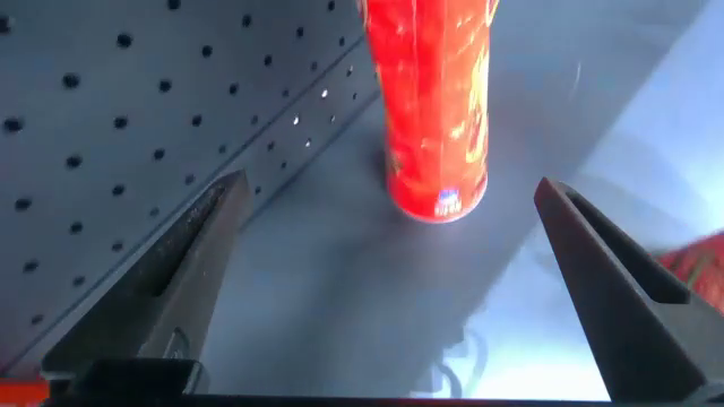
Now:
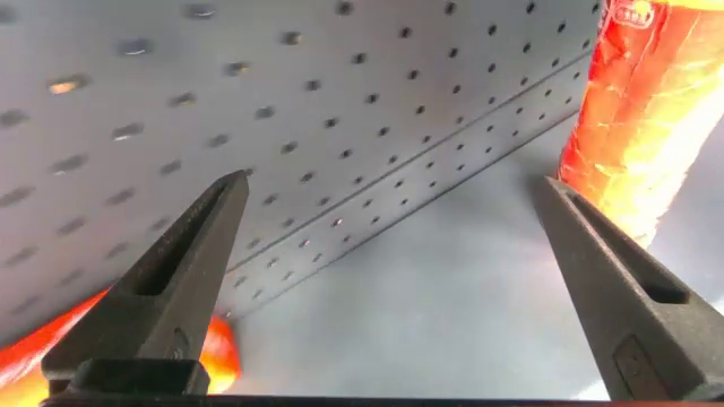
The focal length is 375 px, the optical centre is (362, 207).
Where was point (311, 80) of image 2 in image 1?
[63, 76]
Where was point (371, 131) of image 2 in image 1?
[180, 123]
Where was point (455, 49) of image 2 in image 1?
[248, 16]
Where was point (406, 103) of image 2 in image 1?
[212, 84]
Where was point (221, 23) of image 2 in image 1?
out of view
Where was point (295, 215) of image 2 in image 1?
[120, 236]
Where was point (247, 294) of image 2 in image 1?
hidden
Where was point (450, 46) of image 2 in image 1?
[241, 14]
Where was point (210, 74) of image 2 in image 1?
out of view
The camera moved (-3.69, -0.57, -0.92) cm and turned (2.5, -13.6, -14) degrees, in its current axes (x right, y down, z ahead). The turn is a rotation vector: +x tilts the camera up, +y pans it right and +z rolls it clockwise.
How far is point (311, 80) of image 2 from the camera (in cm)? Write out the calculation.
Same point in image 1: (63, 76)
Lens distortion: small
Without the rotation = (63, 76) rotated by (-2.5, 13.6, 14) degrees = (221, 61)
Disparity in x = 221 − 311 = -90 px
Pixels from centre = 221 − 362 = -141 px
Depth = (focal length × move right − pixels from centre × move ahead) / disparity = (375 × (-3.69) − (-141) × (-0.92)) / (-90) = (-1383.75 − 129.72) / (-90) = -1513.47 / (-90) = 16.8 cm
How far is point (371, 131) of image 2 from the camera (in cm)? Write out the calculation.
Same point in image 1: (180, 123)
Lens distortion: small
Without the rotation = (180, 123) rotated by (-2.5, 13.6, 14) degrees = (302, 118)
Disparity in x = 302 − 371 = -69 px
Pixels from centre = 302 − 362 = -60 px
Depth = (focal length × move right − pixels from centre × move ahead) / disparity = (375 × (-3.69) − (-60) × (-0.92)) / (-69) = (-1383.75 − 55.2) / (-69) = -1438.95 / (-69) = 20.9 cm
